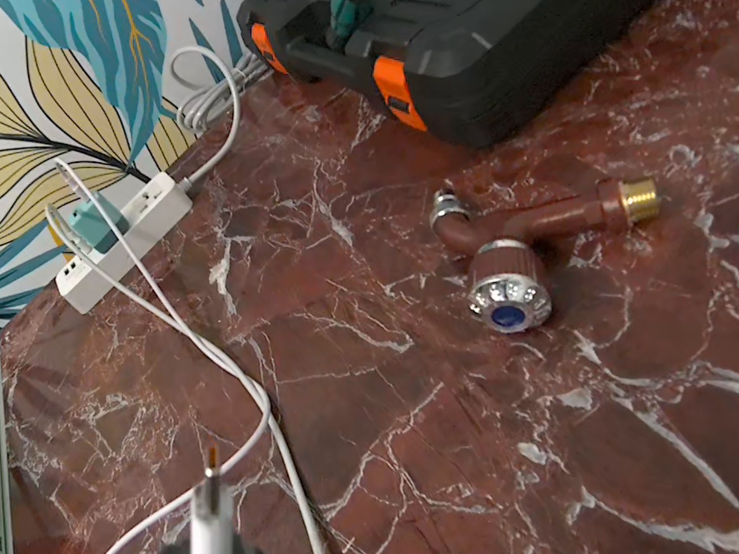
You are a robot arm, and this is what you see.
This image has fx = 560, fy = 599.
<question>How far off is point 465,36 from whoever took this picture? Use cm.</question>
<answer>Its depth is about 37.5 cm.</answer>
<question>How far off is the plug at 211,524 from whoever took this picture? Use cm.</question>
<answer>Its depth is about 8.2 cm.</answer>
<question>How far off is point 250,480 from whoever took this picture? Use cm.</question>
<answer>Its depth is about 33.7 cm.</answer>
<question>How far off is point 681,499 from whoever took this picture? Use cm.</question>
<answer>Its depth is about 26.5 cm.</answer>
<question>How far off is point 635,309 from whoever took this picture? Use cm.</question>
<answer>Its depth is about 31.7 cm.</answer>
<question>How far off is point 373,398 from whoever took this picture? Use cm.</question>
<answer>Its depth is about 34.1 cm.</answer>
